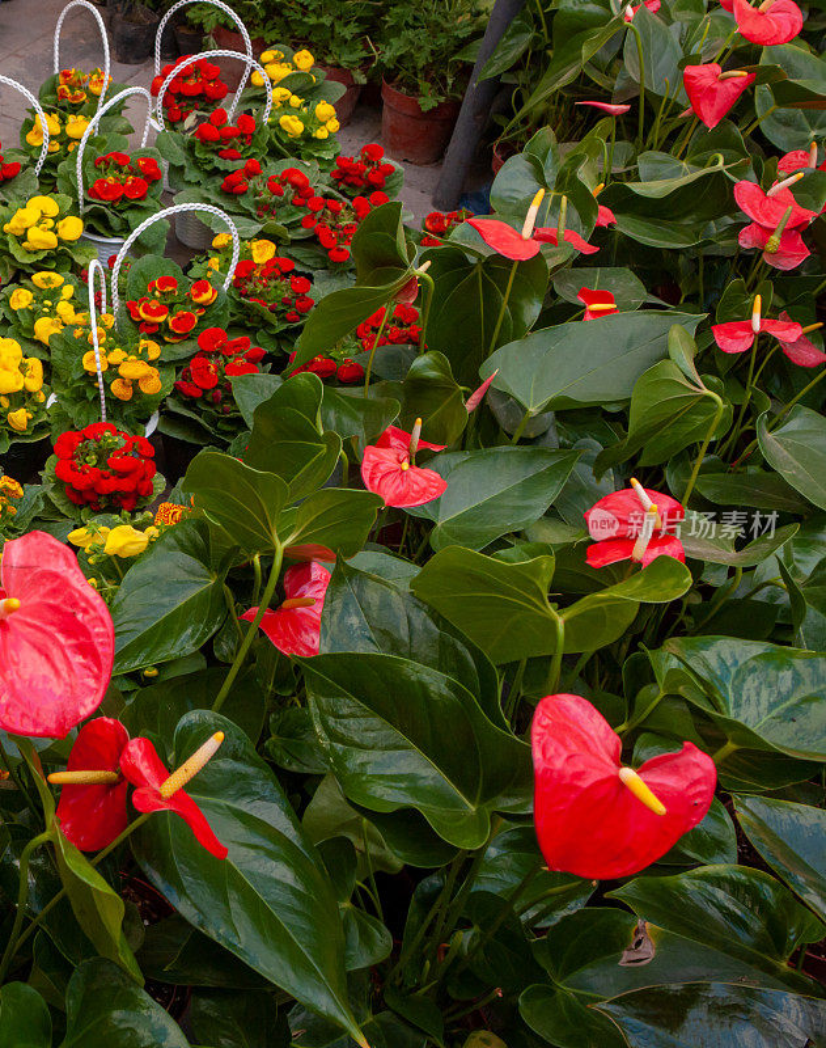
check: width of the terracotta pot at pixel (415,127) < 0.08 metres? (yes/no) no
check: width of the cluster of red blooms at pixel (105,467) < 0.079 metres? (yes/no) no
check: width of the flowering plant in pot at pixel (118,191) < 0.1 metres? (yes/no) no
